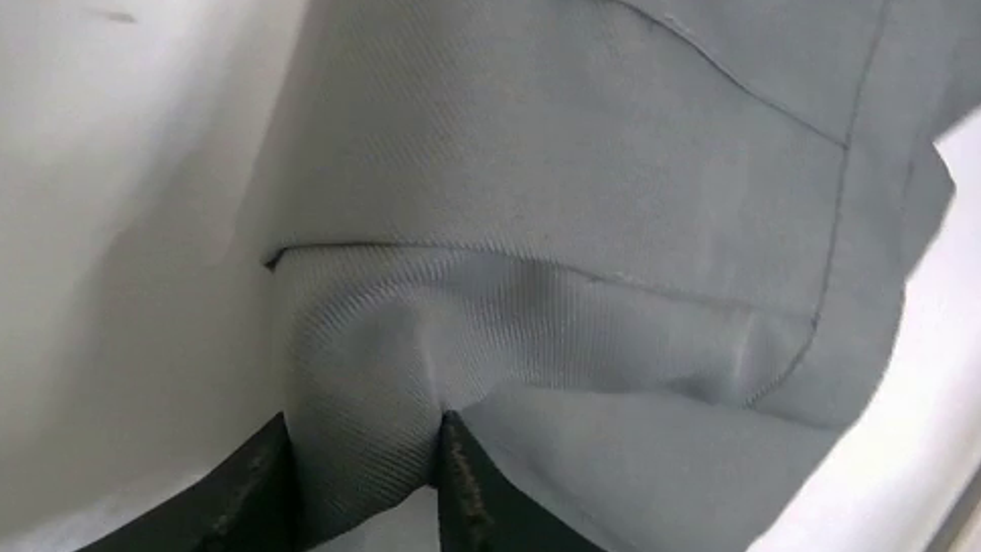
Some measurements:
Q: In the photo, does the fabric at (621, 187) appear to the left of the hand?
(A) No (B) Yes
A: (A)
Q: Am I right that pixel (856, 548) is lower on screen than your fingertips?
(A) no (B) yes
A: (B)
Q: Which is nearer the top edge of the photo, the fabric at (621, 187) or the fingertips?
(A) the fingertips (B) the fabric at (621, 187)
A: (B)
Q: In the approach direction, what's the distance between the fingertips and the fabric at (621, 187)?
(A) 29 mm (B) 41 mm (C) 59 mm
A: (B)
